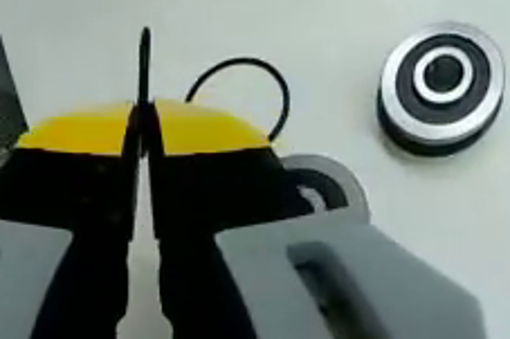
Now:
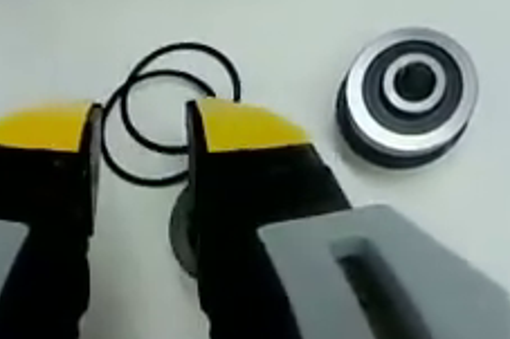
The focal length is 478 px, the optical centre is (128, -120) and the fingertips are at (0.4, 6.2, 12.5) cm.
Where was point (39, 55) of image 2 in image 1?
[105, 82]
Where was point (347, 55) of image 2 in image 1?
[380, 53]
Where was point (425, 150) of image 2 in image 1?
[456, 137]
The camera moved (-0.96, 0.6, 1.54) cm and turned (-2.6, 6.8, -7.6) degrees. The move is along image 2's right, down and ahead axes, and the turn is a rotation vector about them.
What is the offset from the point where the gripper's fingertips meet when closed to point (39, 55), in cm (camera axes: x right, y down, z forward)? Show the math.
In image 1: (105, 82)
Lens distortion: noticeable, but triangulation still works here
With the camera's turn undone = (105, 82) rotated by (2.6, -6.8, 7.6) degrees = (23, 51)
Parallax in x = 23 - 39 = -16 px
Pixels from centre = 23 - 128 = -105 px
Depth = (focal length * move right - pixels from centre * move ahead) / parallax = (478 * (-0.96) - (-105) * 1.54) / (-16) = (-458.88 - (-161.7)) / (-16) = -297.18 / (-16) = 18.6 cm
Right of the camera: about -3.7 cm
Down from the camera: about 7.2 cm
Offset = (right, down, depth) - fingertips = (-3.7, 7.2, 18.6) - (0.4, 6.2, 12.5) = (-4.1, 1.0, 6.1) cm
Would closing now pinch that exact spot? no
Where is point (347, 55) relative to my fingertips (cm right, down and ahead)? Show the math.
In image 1: (380, 53)
Lens distortion: too large to triangulate
Depth by eye: about 14.4 cm
Right of the camera: about 7.5 cm
Down from the camera: about 6.0 cm
Offset = (right, down, depth) - fingertips = (7.5, 6.0, 14.4) - (0.4, 6.2, 12.5) = (7.1, -0.2, 1.9) cm
Would closing now pinch that exact spot? no
